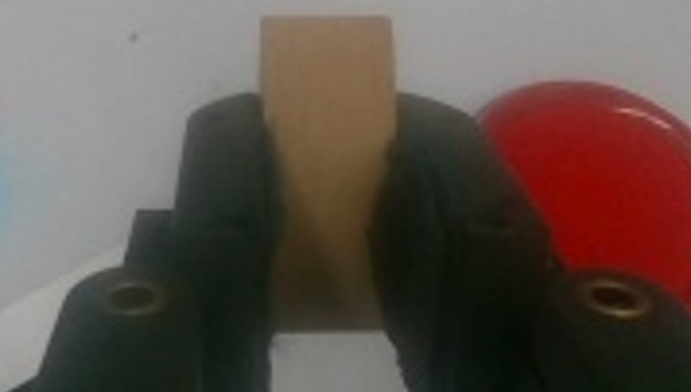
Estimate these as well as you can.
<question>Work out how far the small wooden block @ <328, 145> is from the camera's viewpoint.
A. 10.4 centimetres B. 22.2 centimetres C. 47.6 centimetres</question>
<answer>A. 10.4 centimetres</answer>
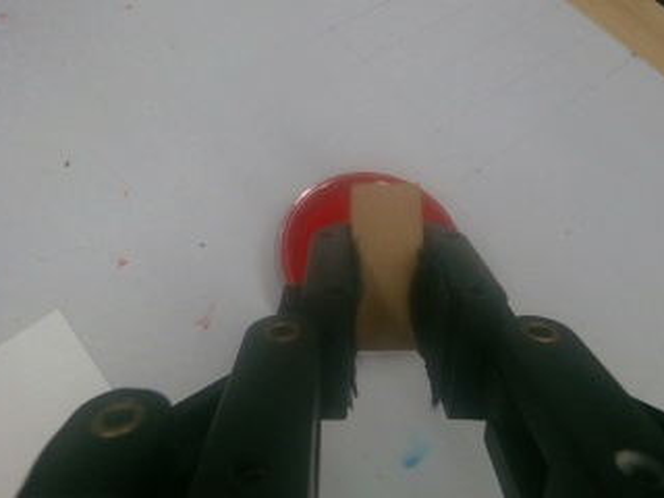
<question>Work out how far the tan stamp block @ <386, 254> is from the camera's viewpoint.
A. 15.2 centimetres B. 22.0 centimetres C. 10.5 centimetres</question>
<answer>C. 10.5 centimetres</answer>
